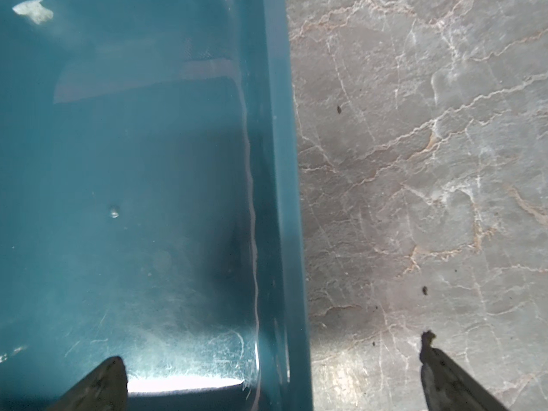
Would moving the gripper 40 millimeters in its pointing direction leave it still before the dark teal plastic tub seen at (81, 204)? yes
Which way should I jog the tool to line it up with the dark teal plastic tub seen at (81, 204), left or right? left
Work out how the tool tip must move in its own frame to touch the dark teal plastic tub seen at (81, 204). left: 93 millimeters / up: 30 millimeters / forward: 65 millimeters
